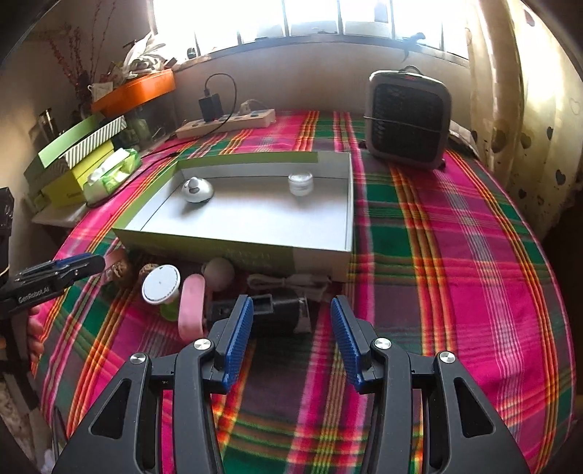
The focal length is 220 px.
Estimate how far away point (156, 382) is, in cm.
6.1
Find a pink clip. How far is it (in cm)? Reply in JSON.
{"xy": [191, 306], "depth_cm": 13.8}
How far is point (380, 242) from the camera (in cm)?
18.8
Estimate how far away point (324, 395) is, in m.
0.11
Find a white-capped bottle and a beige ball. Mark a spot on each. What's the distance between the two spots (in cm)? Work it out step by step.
White-capped bottle: pixel (162, 284), depth ≈ 14.1 cm
Beige ball: pixel (219, 274), depth ≈ 15.8 cm
Gap across the image ≈ 4.0 cm
Depth gap = 15.8 - 14.1 = 1.7 cm
Total distance = √(gap across the image² + depth gap²) = √(4.0² + 1.7²) = 4.3 cm
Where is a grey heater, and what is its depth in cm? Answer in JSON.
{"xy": [408, 117], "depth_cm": 22.0}
